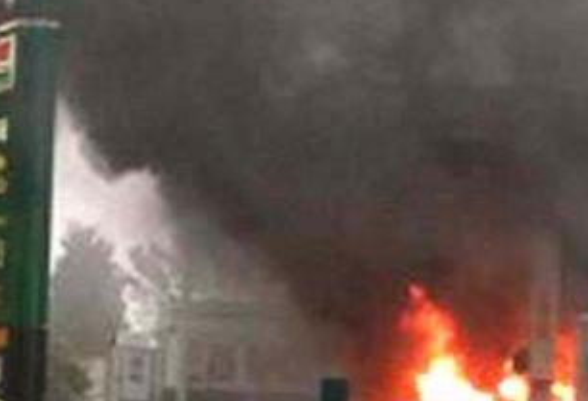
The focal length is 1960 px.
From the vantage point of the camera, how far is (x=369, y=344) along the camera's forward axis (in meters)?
33.9

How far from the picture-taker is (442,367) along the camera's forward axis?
32.5m

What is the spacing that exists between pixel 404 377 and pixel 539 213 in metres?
3.53

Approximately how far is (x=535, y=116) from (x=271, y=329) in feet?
29.8

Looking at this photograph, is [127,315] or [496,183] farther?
[127,315]

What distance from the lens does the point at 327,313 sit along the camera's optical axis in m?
34.8

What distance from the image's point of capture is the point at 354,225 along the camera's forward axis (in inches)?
1298

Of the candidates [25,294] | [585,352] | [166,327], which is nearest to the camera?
[25,294]

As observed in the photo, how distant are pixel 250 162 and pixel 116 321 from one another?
27107 mm

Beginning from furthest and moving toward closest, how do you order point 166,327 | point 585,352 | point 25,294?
point 166,327, point 585,352, point 25,294

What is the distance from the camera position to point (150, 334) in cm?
5630

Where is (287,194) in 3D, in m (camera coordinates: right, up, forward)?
(-0.11, 0.09, 32.25)

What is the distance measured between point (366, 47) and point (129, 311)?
101 feet

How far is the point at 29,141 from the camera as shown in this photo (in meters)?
21.3

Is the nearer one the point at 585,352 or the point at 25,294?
the point at 25,294

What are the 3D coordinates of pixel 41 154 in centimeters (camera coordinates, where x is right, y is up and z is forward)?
(-277, 51, 2142)

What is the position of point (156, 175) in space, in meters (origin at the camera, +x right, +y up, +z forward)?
(-2.35, 0.43, 33.50)

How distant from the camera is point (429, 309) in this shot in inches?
1323

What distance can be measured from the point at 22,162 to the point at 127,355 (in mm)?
21076

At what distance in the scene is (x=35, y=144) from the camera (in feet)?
70.0

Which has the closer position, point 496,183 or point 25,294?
point 25,294

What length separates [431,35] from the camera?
31141mm

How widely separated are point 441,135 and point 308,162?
7.19 ft
